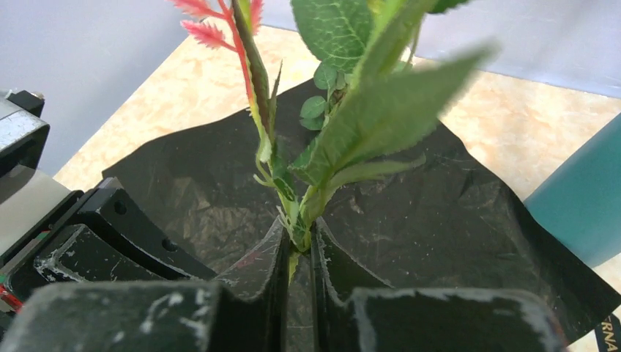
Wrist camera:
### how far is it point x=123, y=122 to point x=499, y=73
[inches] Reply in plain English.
A string stretched from point x=123, y=122 to point x=499, y=73 would measure 28.1 in.

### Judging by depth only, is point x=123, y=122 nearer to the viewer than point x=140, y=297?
no

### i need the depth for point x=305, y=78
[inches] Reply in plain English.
From where the picture was taken, point x=305, y=78 is about 23.8 in away.

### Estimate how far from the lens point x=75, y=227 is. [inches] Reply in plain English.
The photo places point x=75, y=227 at a depth of 5.6 in.

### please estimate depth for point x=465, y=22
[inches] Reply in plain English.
Point x=465, y=22 appears at a camera distance of 19.9 in.

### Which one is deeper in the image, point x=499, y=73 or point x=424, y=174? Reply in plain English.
Comparing point x=424, y=174 with point x=499, y=73, the object at greater depth is point x=499, y=73.

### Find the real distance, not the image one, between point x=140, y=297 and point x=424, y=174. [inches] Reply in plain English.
The Euclidean distance from point x=140, y=297 to point x=424, y=174 measures 18.3 in.

